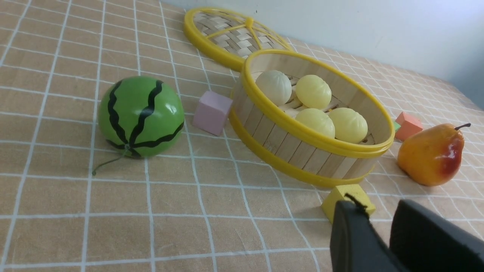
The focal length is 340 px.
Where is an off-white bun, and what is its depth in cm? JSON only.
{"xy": [274, 87], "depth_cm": 43.7}
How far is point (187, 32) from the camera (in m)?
0.575
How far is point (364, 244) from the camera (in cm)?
8.9
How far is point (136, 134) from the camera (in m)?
0.292
